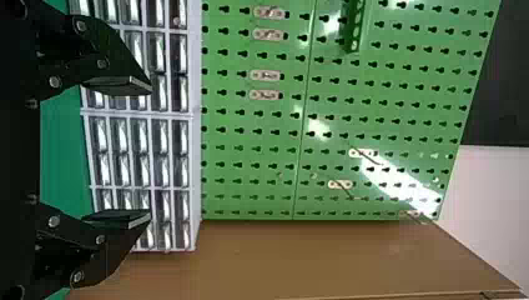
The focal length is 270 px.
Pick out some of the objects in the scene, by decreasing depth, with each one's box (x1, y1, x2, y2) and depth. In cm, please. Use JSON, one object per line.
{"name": "green pegboard", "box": [202, 0, 500, 220], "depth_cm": 76.6}
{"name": "green metal bracket", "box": [319, 0, 371, 52], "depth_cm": 68.2}
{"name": "white storage rack", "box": [70, 0, 201, 251], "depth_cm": 59.1}

